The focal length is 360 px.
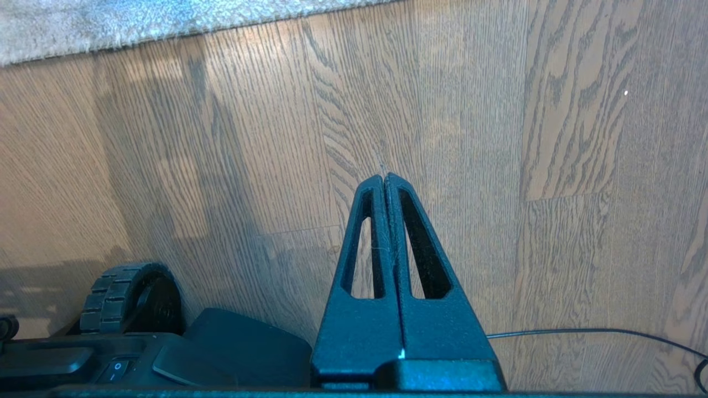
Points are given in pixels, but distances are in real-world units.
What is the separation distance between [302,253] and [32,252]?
40.6 cm

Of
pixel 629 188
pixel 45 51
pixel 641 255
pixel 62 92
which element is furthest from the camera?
pixel 641 255

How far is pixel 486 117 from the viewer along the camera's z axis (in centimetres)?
43.8

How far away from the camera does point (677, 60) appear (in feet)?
1.352

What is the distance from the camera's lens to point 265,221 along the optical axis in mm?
507

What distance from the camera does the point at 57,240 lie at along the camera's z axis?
0.524 m

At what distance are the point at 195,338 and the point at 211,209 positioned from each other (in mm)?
172

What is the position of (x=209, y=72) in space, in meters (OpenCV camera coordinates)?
(-0.174, -0.156, 0.422)

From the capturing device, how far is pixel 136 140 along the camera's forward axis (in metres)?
0.459

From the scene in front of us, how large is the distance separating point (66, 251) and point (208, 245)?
0.219 meters

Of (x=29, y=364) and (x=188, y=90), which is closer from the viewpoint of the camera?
(x=29, y=364)

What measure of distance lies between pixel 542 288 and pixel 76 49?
68.7 centimetres

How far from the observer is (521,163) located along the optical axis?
0.462 meters

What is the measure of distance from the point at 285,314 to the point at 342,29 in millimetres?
428

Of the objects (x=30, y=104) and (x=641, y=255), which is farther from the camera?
(x=641, y=255)

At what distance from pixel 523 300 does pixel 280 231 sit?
0.389 metres

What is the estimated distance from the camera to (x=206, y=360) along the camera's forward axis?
1.233 ft

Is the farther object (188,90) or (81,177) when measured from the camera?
(81,177)

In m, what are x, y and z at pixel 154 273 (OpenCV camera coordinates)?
(-0.284, 0.100, 0.501)

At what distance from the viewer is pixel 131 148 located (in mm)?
464

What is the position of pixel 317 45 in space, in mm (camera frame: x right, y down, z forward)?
(-44, -181, 408)

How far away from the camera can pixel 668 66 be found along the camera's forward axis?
1.359ft

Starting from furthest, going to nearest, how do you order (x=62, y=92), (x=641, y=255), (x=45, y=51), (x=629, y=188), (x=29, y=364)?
(x=641, y=255) > (x=629, y=188) > (x=62, y=92) > (x=45, y=51) > (x=29, y=364)
